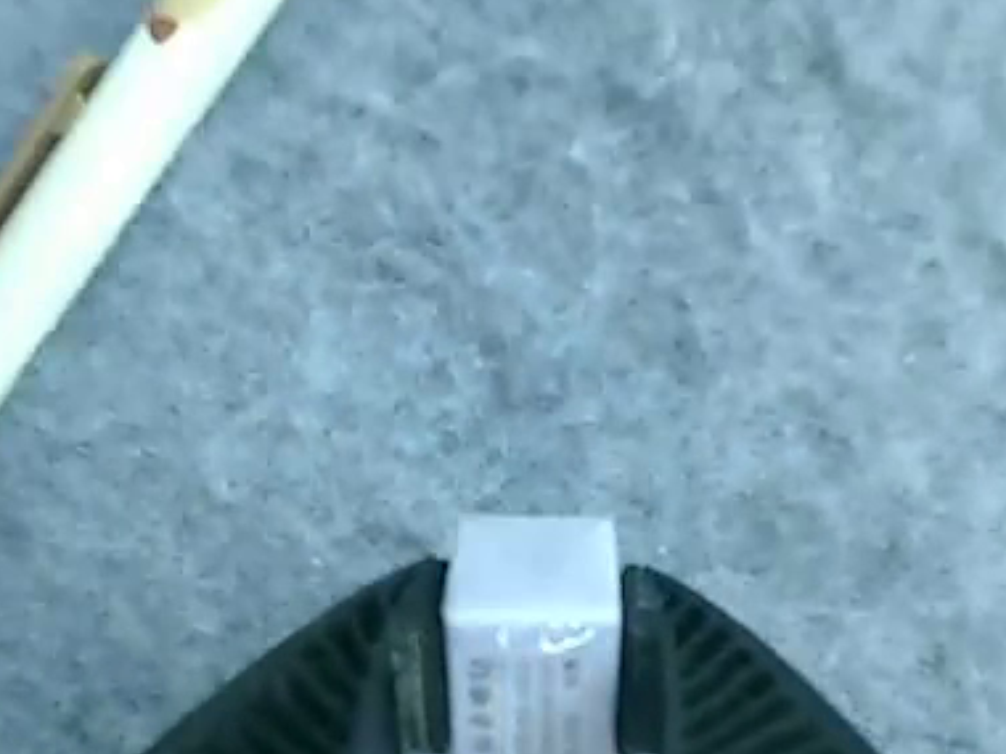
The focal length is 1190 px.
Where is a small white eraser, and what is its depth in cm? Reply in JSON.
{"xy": [536, 583], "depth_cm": 12.1}
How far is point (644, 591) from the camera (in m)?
0.126
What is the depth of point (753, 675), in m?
0.110
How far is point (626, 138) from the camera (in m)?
0.139
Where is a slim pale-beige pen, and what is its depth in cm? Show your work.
Pixel: (48, 226)
Edges: (103, 68), (189, 129)
Apparent size = √((189 − 103)² + (129 − 68)²) = 105 px
Physical size ≈ 1.1 cm
Depth = focal length × physical size ÷ apparent size = 1190 × 1.1 ÷ 105 = 12.5 cm
